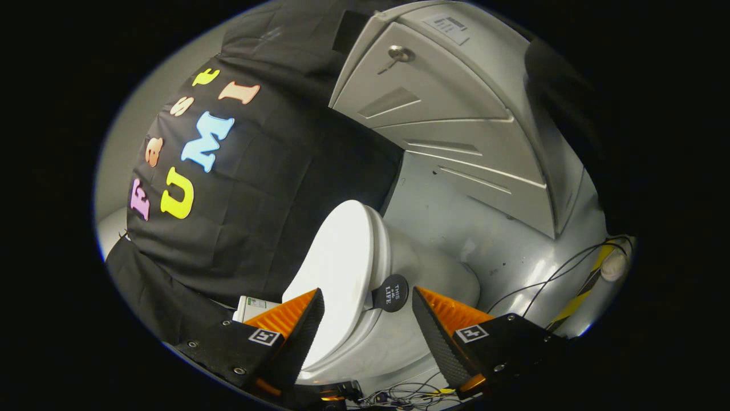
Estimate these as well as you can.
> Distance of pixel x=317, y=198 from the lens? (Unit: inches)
around 39 inches
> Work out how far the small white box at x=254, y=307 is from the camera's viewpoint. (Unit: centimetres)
around 41 centimetres
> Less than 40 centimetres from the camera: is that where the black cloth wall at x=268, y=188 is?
no
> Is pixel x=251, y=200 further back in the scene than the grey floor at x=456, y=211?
yes
